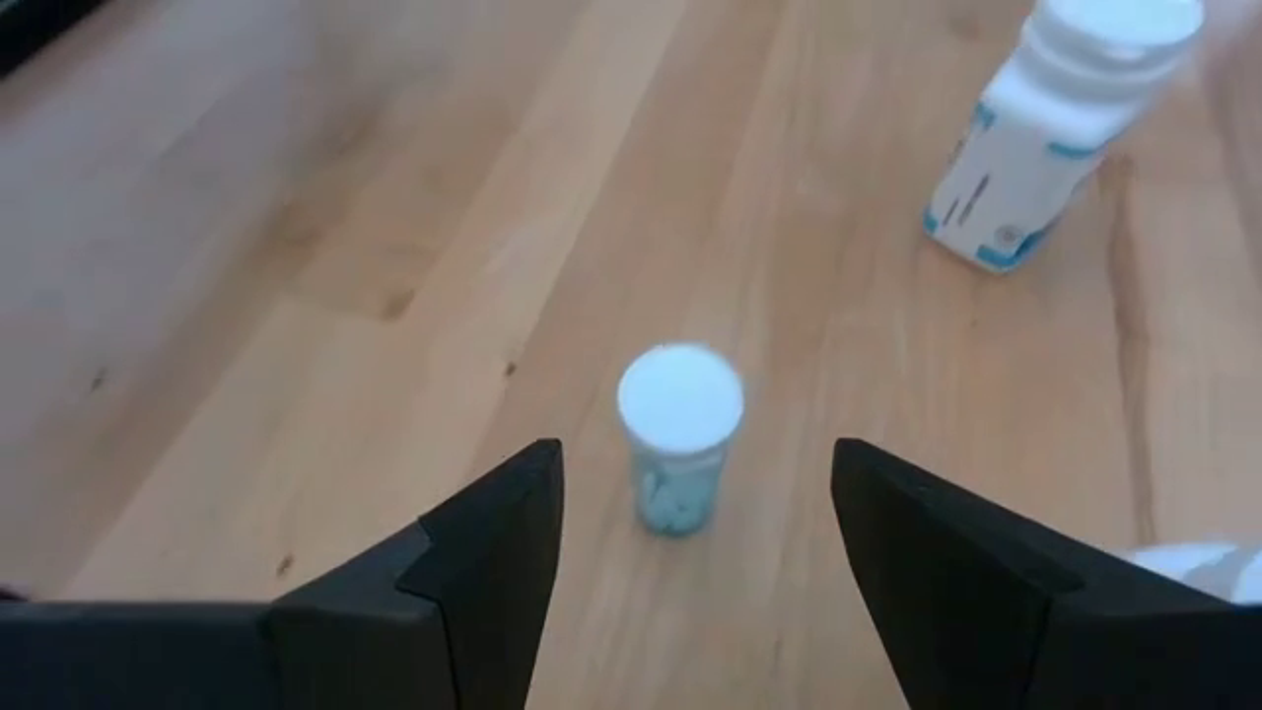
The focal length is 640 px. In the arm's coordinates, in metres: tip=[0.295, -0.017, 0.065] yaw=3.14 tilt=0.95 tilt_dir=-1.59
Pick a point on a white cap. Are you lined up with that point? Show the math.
White cap: pixel (681, 395)
Spot straight below the gripper: (670, 588)
Gap right in the picture: about 0.000 m
Gap up in the picture: about 0.023 m
Picture right, in the arm's axes = (cos(yaw), sin(yaw)) = (cos(3.14), sin(3.14)) = (-1.000, 0.002)
Picture up, in the arm's axes = (-sin(yaw), cos(yaw)) = (-0.002, -1.000)
Move = gap right * picture right + gap up * picture up = 0.000 * (-1.000, 0.002) + 0.023 * (-0.002, -1.000) = (0.000, -0.023) m
New position = tip + move = (0.295, -0.017) + (0.000, -0.023) = (0.295, -0.040) m
Length of the move = sqrt(0.000^2 + (-0.023)^2) = 0.023 m
Lined up (within 0.02 m)? 0.023 >= 0.02, so no
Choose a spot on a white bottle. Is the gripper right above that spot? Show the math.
White bottle: pixel (1079, 79)
Spot straight below the gripper: (670, 588)
Gap right in the picture: about 0.108 m
Gap up in the picture: about 0.111 m
Picture right, in the arm's axes = (cos(yaw), sin(yaw)) = (cos(3.14), sin(3.14)) = (-1.000, 0.002)
Picture up, in the arm's axes = (-sin(yaw), cos(yaw)) = (-0.002, -1.000)
Move = gap right * picture right + gap up * picture up = 0.108 * (-1.000, 0.002) + 0.111 * (-0.002, -1.000) = (-0.108, -0.111) m
New position = tip + move = (0.295, -0.017) + (-0.108, -0.111) = (0.187, -0.128) m
Length of the move = sqrt((-0.108)^2 + (-0.111)^2) = 0.155 m
Lined up (within 0.02 m)? 0.155 >= 0.02, so no
